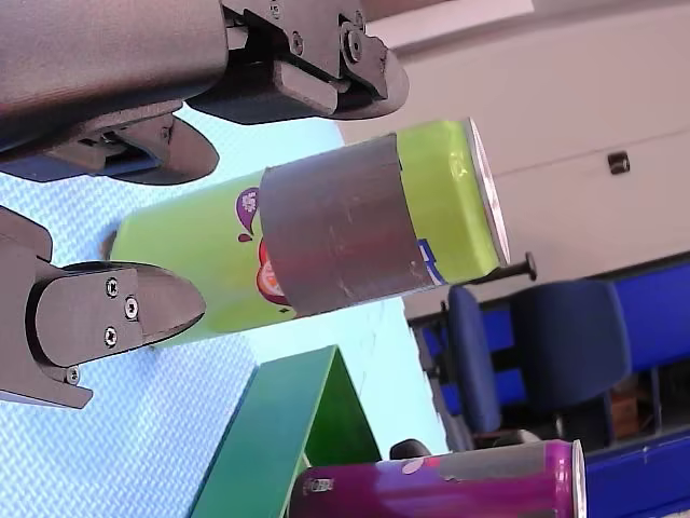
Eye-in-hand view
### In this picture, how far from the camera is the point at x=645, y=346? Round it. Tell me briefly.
The point at x=645, y=346 sits 247 centimeters from the camera.

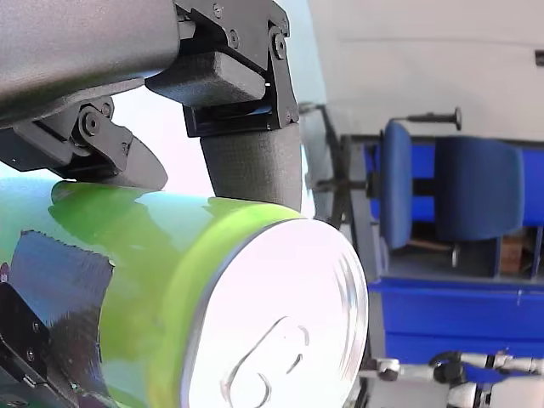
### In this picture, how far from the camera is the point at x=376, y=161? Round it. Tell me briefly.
The point at x=376, y=161 sits 203 centimeters from the camera.

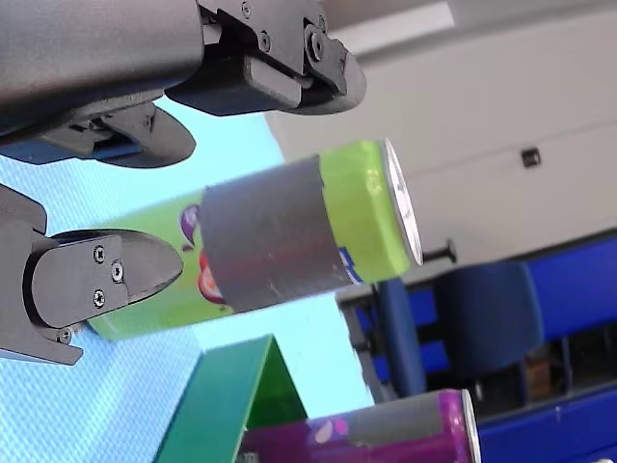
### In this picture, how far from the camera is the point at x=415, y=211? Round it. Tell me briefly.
The point at x=415, y=211 sits 244 centimeters from the camera.

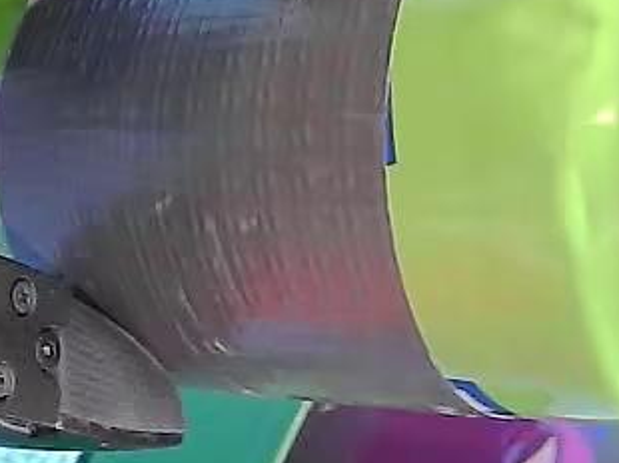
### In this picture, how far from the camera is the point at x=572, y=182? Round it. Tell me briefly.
The point at x=572, y=182 sits 11 centimeters from the camera.

